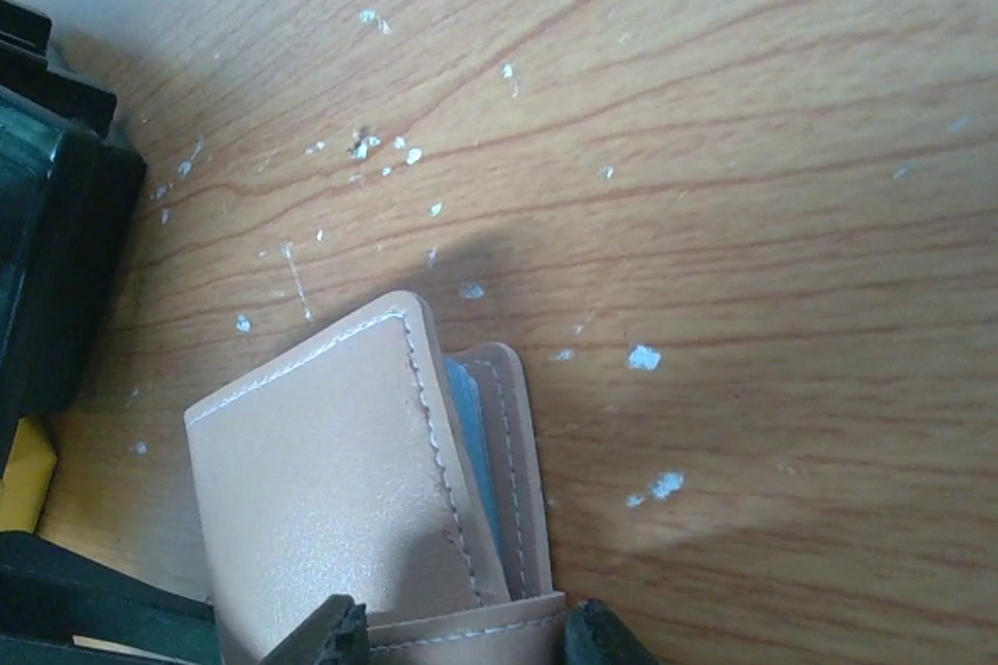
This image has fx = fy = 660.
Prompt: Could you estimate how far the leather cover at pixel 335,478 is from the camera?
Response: Approximately 4 inches.

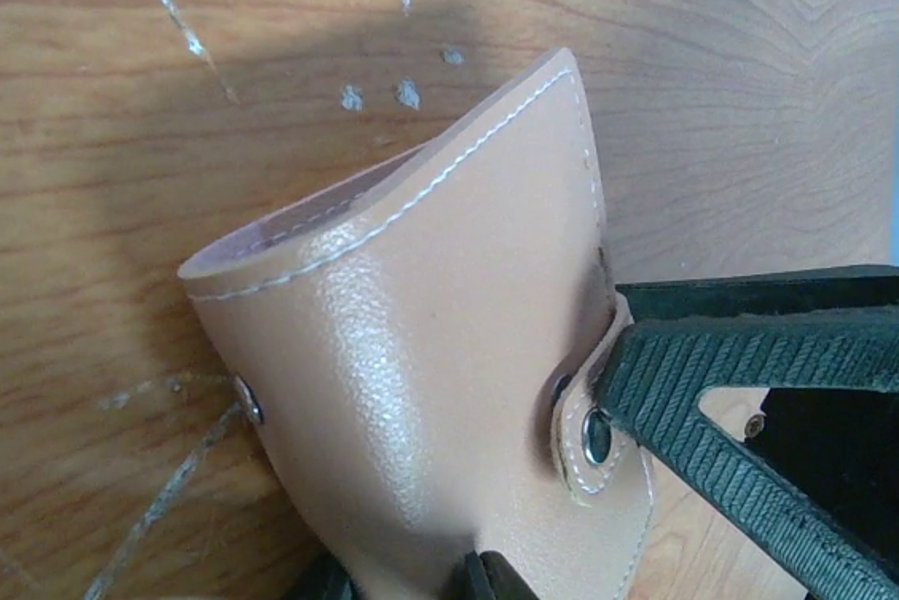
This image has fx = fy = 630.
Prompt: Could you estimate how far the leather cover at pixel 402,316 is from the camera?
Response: Approximately 3 inches.

